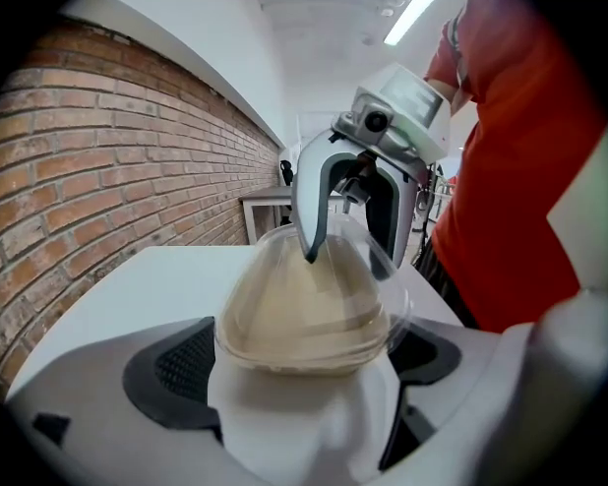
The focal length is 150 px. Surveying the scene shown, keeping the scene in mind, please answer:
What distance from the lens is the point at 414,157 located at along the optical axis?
4.24 inches

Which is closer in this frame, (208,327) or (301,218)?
(208,327)

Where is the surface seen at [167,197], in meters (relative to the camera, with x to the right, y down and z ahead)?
(-0.548, -0.187, 0.463)

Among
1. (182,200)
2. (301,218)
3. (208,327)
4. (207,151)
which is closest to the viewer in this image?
(208,327)

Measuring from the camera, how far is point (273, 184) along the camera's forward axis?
221.8 cm

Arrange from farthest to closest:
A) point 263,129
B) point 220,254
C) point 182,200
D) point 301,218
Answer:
point 263,129
point 182,200
point 220,254
point 301,218

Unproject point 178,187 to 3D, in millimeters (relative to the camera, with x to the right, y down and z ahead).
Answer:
(-549, -247, 518)

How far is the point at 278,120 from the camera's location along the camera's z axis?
1.781 metres

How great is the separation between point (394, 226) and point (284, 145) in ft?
9.407

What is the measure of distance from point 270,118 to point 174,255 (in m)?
1.795

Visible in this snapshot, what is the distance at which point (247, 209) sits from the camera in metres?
1.160

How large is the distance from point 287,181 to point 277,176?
0.771 ft

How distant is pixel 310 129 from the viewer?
122.30 inches

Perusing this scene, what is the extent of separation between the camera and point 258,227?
1.381 metres

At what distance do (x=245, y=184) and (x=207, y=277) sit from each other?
1.247 metres

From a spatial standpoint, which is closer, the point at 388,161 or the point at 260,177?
the point at 388,161

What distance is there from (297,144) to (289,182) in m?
1.272

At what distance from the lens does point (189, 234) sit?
60.4 centimetres

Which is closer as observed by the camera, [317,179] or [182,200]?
[317,179]

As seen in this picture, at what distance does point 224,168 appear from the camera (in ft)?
2.915

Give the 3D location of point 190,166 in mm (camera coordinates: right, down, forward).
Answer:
(-549, -373, 574)

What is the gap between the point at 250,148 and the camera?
1.283 m

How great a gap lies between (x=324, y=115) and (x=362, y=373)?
12.496 ft
